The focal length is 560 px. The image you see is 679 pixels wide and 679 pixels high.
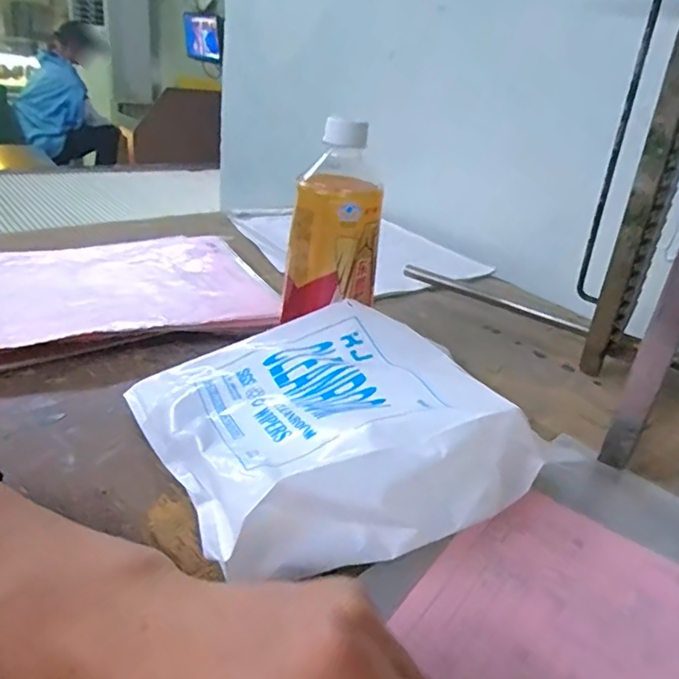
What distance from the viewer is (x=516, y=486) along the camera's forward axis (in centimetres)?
32.1

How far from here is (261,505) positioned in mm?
244

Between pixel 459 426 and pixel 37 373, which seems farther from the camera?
pixel 37 373

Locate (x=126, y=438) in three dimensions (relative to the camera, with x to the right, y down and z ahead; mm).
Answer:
(-131, 61, 347)

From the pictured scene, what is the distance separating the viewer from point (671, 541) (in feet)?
1.067

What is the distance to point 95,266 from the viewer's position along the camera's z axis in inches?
22.26

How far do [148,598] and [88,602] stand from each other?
1.9 centimetres

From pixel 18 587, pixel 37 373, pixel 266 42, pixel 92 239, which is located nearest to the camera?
pixel 18 587

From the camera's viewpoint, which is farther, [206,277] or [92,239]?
[92,239]

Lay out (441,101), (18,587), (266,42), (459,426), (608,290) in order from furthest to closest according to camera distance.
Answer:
(266,42)
(441,101)
(608,290)
(459,426)
(18,587)

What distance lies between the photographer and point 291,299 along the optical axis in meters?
0.441

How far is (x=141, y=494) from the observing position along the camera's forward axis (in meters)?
0.310

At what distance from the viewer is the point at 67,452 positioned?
333 mm

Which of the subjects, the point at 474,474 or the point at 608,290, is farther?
the point at 608,290

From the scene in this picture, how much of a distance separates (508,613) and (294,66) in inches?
38.30

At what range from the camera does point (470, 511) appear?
0.283 metres

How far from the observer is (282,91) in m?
1.036

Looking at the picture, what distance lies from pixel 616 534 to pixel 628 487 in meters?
0.049

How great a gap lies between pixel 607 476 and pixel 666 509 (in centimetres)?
3.7

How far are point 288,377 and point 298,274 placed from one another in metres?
0.096

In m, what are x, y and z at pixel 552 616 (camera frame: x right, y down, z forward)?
(0.102, 0.133, 0.270)

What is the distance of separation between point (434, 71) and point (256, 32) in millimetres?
391

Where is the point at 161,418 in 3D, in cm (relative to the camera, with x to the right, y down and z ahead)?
(-10.5, 4.7, 33.5)
